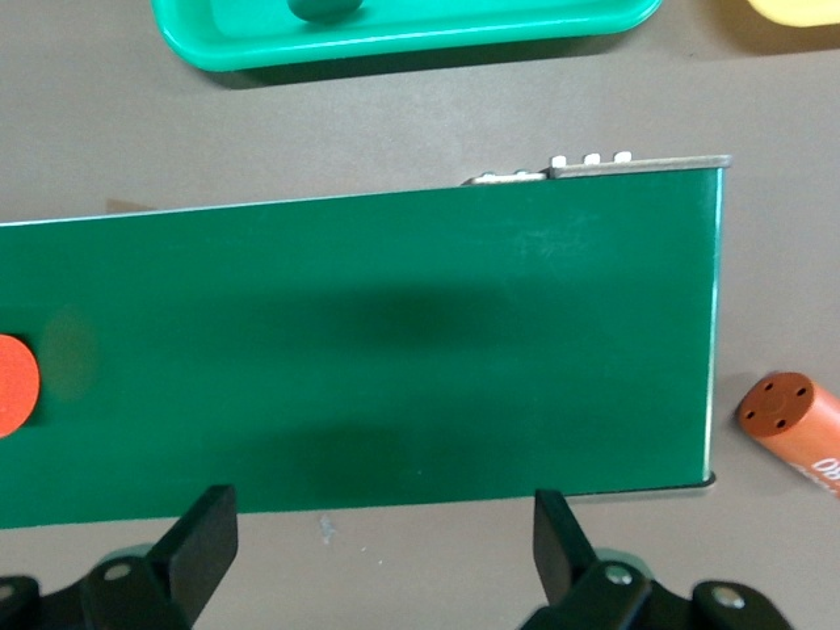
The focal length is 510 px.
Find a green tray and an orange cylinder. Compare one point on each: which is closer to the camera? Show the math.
Green tray: at (467, 341), depth ≈ 23.1 cm
Orange cylinder: at (792, 416), depth ≈ 27.5 cm
Compare the depths: 23.1 < 27.5
Closer to the camera: green tray
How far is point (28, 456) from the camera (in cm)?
24.5
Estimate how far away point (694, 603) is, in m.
0.10
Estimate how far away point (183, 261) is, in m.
0.23
